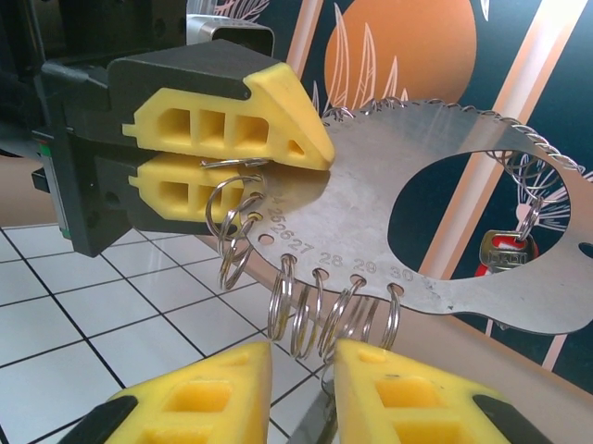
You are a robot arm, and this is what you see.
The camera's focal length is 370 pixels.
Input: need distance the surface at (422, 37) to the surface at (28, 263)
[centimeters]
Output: ~63.9 centimeters
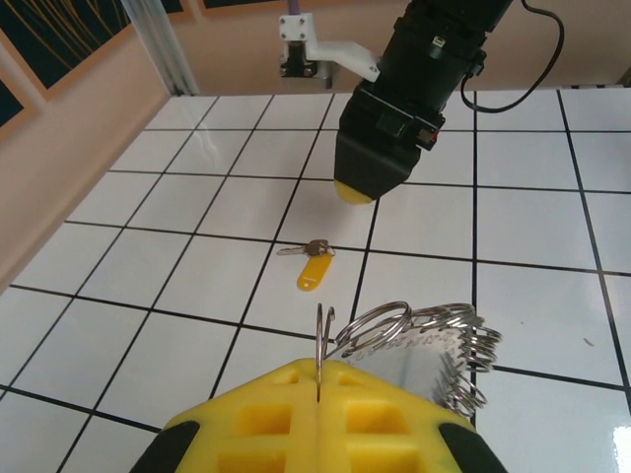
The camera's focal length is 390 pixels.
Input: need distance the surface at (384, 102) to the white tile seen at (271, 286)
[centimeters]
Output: ~20.4 centimeters
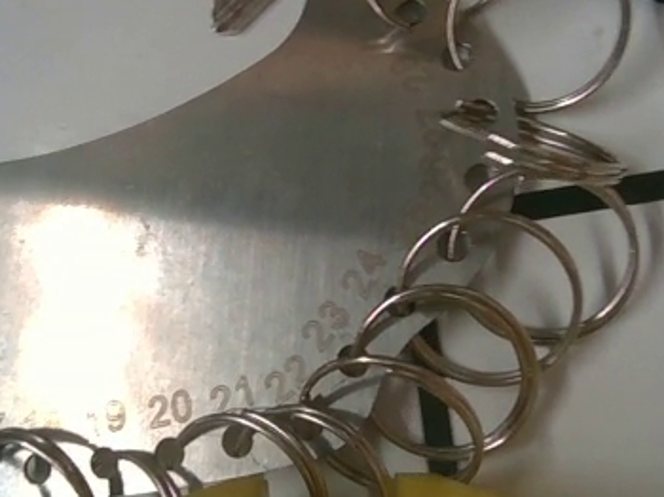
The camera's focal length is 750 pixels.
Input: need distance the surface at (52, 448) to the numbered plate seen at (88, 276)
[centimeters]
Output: ~2.5 centimeters
